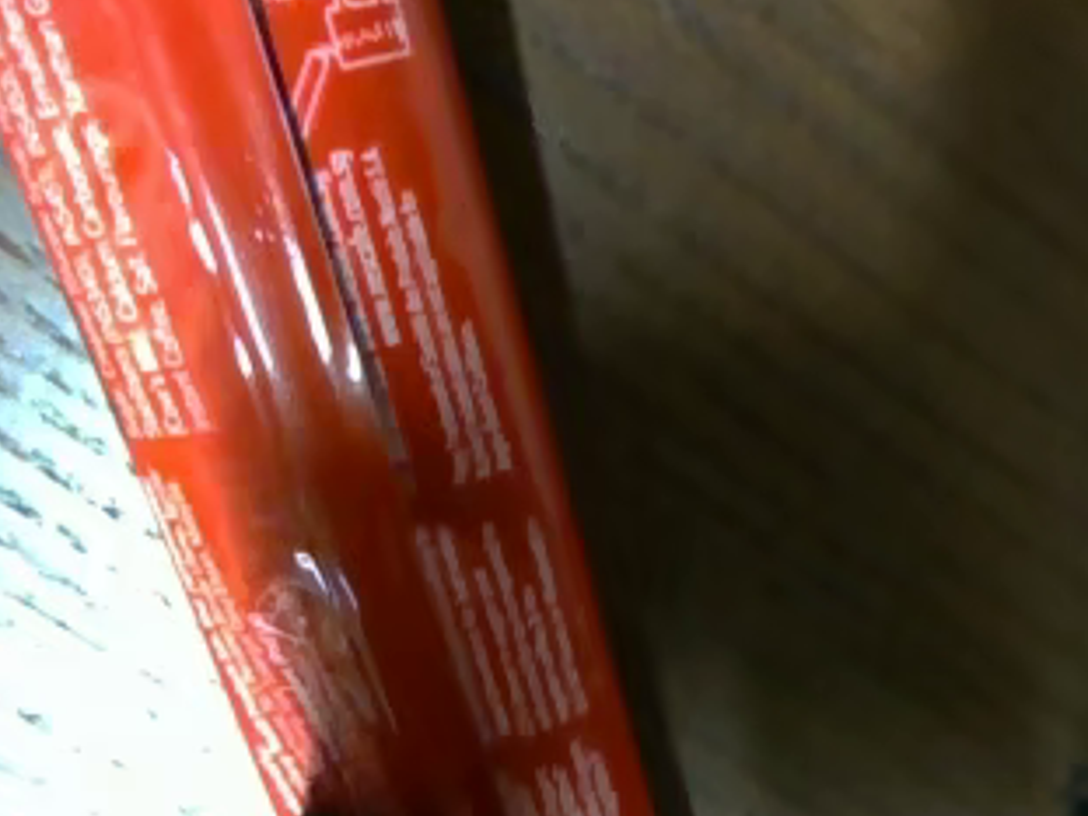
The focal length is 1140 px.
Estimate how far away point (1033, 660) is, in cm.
9.8
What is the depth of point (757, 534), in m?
0.09
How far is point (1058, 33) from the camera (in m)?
0.08
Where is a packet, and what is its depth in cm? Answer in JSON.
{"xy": [194, 8], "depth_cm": 7.0}
